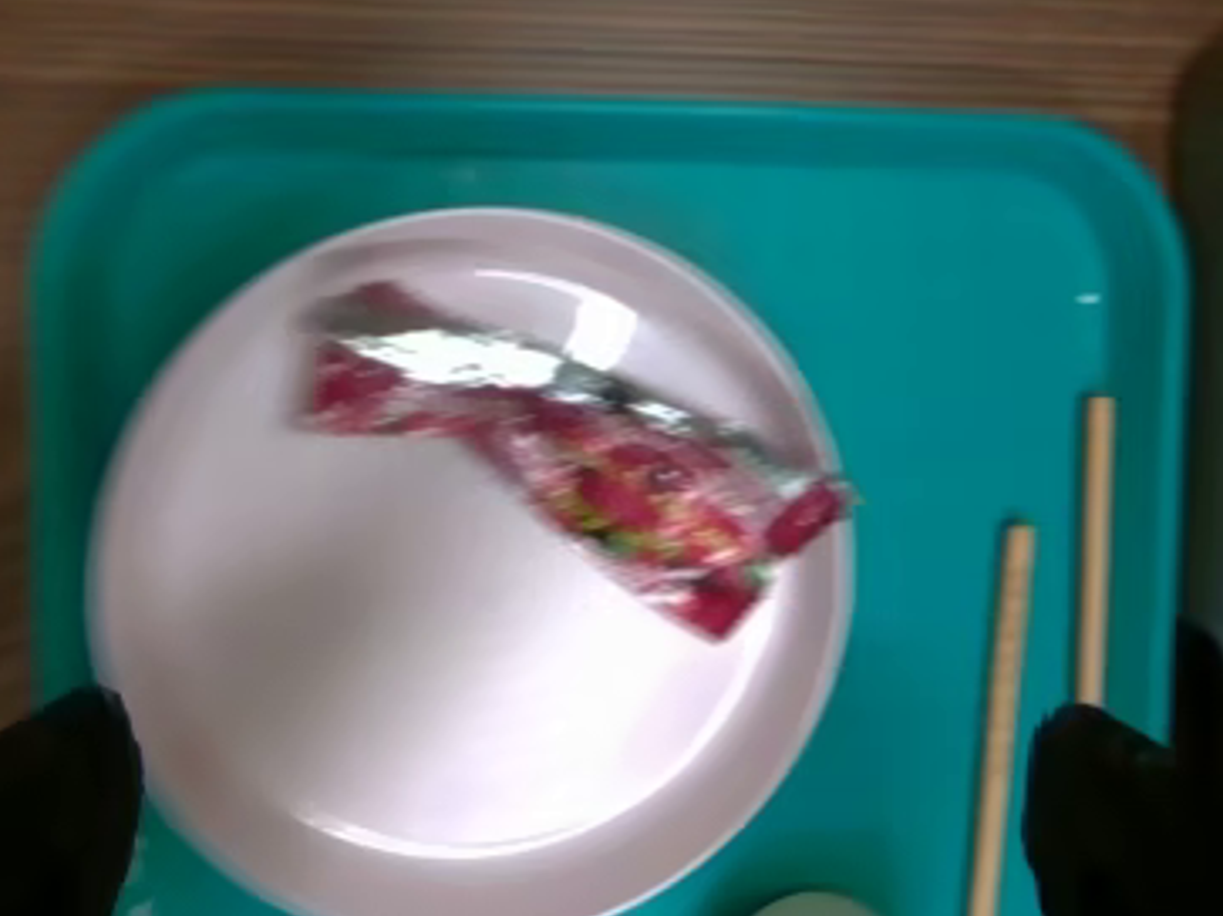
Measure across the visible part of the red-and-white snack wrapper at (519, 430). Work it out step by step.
Physical span ≈ 13.1 cm
Endpoints: (311, 326), (781, 561)
Apparent span = √((781 − 311)² + (561 − 326)²) = 525 px
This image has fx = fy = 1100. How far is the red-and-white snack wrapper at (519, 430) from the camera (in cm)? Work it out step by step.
Depth = focal length × physical span ÷ apparent span = 1100 × 13.1 ÷ 525 = 27.4 cm
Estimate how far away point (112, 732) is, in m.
0.09
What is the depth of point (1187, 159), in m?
0.32
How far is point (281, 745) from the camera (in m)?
0.28
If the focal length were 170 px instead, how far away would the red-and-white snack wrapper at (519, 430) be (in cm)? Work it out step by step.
Depth = focal length × physical span ÷ apparent span = 170 × 13.1 ÷ 525 = 4.2 cm
